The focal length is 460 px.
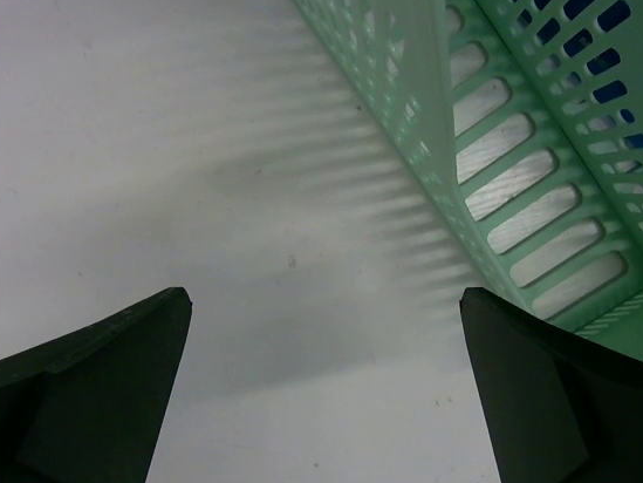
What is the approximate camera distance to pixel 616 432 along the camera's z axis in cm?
6.4

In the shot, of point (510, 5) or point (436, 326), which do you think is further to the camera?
point (436, 326)

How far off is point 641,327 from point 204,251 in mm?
242

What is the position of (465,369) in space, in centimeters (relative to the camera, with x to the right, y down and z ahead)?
(8.5, 7.6, 26.6)

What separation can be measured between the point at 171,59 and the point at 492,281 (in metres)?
0.225

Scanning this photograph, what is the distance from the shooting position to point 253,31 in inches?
10.25

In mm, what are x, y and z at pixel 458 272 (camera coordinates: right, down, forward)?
(79, 18, 260)

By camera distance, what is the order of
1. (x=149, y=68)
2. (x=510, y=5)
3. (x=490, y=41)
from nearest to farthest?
(x=510, y=5) < (x=490, y=41) < (x=149, y=68)

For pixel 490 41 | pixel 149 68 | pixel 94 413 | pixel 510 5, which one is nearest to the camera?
pixel 94 413

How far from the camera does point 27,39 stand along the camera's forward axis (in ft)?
0.911

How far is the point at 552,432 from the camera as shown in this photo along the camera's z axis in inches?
3.34

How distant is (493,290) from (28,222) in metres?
0.287

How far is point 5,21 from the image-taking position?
27.8 centimetres

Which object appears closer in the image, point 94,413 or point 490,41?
point 94,413

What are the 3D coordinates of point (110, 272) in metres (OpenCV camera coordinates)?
(-0.130, 0.019, 0.288)

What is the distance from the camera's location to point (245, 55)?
262 mm

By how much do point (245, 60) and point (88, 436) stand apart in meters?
0.221

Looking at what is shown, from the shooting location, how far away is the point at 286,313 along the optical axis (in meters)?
0.276

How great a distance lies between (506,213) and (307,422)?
0.173 meters

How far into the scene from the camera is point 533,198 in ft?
0.821

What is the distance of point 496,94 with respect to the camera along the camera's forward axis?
24.7cm

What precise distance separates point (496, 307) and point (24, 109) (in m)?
0.296

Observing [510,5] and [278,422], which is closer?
[510,5]
